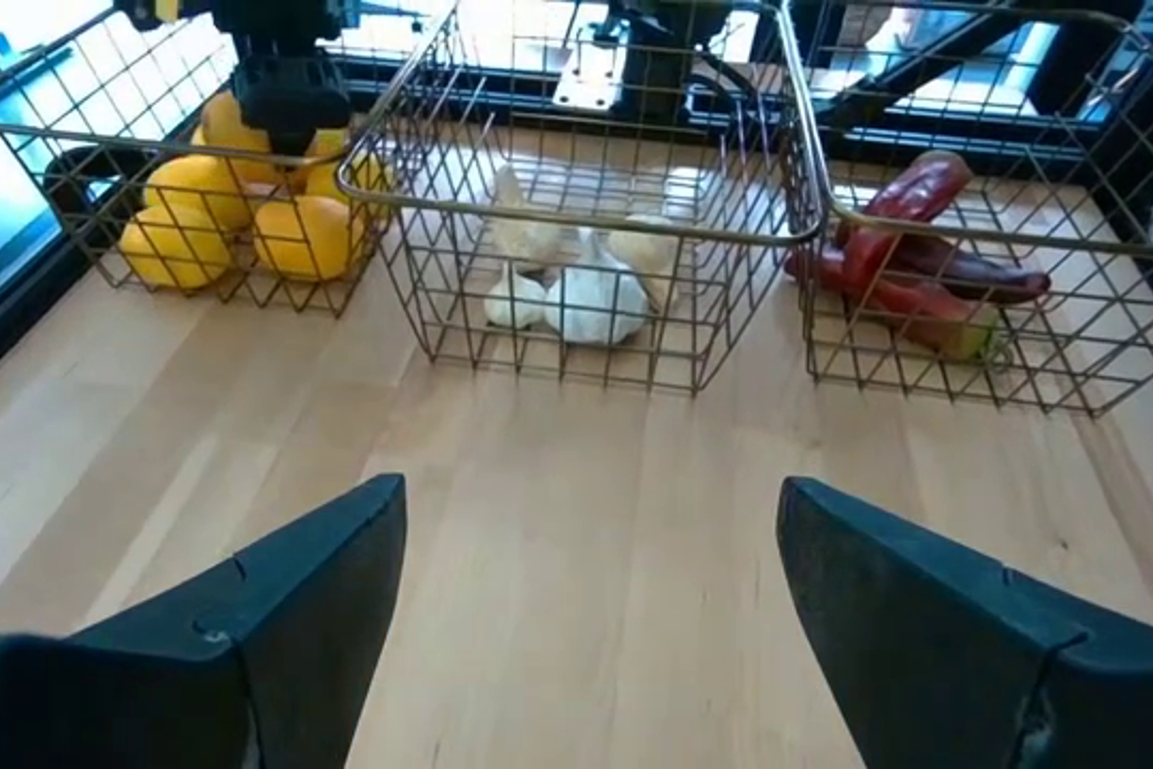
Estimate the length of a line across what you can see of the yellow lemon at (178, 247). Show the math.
Actual size ≈ 6.4 cm
Opposite edges: (120, 247), (227, 247)
Apparent size = 227 - 120 = 107 px
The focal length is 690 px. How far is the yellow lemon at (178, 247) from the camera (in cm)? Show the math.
Distance = focal length × actual size / apparent size = 690 × 6.4 / 107 = 41.3 cm
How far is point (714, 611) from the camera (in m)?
0.299
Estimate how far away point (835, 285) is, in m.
0.424
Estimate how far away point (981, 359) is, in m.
0.399
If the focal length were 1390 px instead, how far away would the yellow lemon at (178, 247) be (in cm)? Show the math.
Distance = focal length × actual size / apparent size = 1390 × 6.4 / 107 = 83.1 cm
